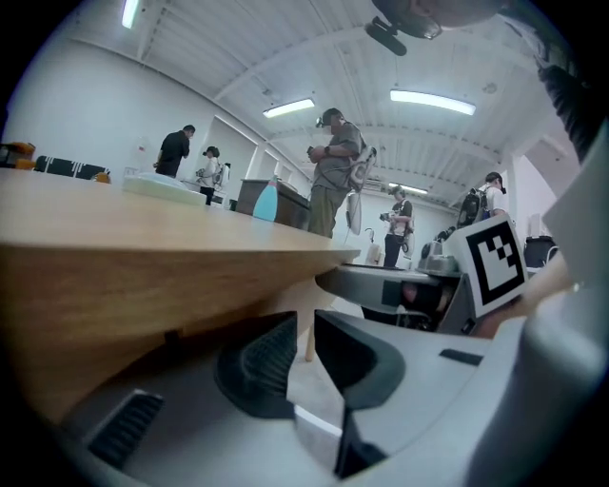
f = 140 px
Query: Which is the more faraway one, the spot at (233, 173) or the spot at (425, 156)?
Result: the spot at (233, 173)
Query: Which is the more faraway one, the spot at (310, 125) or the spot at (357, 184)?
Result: the spot at (310, 125)
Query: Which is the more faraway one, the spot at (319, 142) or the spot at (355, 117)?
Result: the spot at (319, 142)
